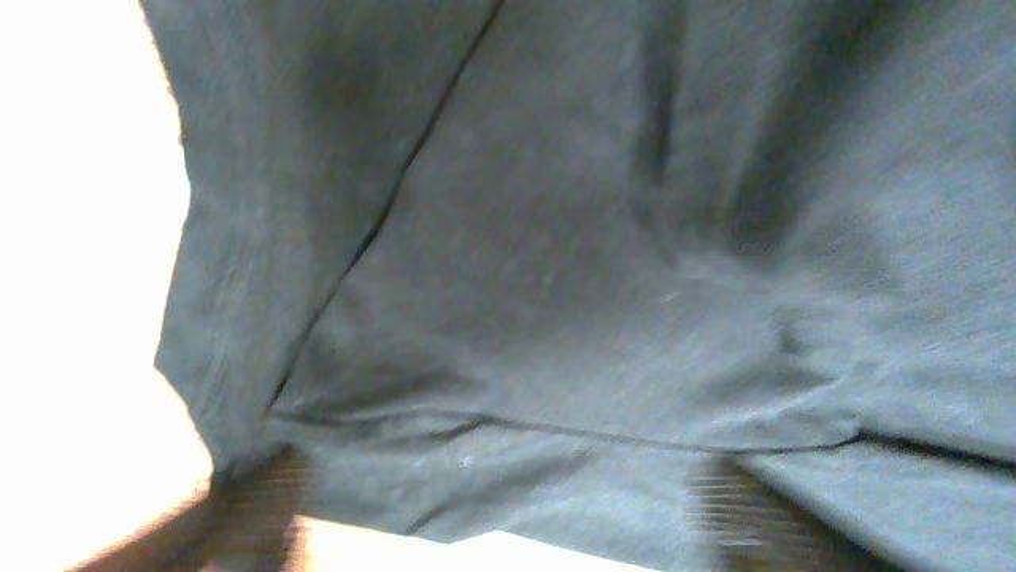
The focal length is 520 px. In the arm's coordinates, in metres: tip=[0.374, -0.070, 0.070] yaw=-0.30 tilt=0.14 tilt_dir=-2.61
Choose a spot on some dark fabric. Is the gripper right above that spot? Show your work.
Dark fabric: at (597, 245)
Going straight down, the gripper lands at: (531, 264)
Gap right in the picture ≈ 0.019 m
Gap up in the picture ≈ 0.009 m
Picture right, in the arm's axes = (cos(yaw), sin(yaw)) = (cos(-0.30), sin(-0.30)) = (0.955, -0.296)
Picture up, in the arm's axes = (-sin(yaw), cos(yaw)) = (0.296, 0.955)
Move = gap right * picture right + gap up * picture up = 0.019 * (0.955, -0.296) + 0.009 * (0.296, 0.955) = (0.021, 0.003) m
Goal = tip + move = (0.374, -0.070) + (0.021, 0.003) = (0.395, -0.067) m
Length of the move = sqrt(0.021^2 + 0.003^2) = 0.021 m
Lined up (within 0.02 m)? 0.021 >= 0.02, so no
